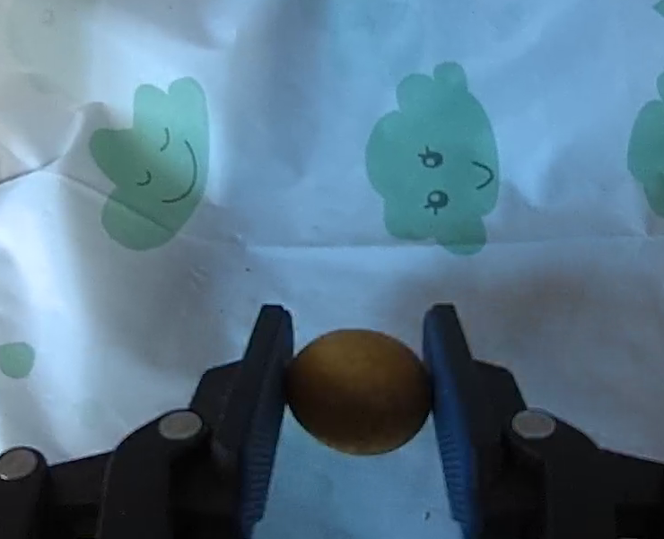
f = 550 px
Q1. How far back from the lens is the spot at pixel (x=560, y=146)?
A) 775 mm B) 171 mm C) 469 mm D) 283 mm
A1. B) 171 mm

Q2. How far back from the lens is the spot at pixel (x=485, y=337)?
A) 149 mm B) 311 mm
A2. A) 149 mm

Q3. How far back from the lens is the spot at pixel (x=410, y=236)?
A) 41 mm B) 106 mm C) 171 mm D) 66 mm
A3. C) 171 mm

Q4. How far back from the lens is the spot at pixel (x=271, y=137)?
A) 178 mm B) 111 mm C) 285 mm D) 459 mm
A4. A) 178 mm

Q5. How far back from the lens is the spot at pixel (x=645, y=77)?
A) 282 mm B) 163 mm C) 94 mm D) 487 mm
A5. B) 163 mm

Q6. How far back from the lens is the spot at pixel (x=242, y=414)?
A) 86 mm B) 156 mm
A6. A) 86 mm

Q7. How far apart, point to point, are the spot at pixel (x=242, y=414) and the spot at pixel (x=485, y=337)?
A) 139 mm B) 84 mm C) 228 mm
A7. B) 84 mm

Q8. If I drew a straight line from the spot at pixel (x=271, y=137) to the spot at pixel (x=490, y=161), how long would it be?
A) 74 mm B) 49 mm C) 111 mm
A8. A) 74 mm

